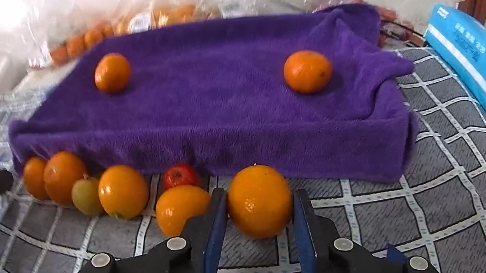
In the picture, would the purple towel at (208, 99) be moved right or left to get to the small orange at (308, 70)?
right
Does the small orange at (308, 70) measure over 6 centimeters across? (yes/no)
no
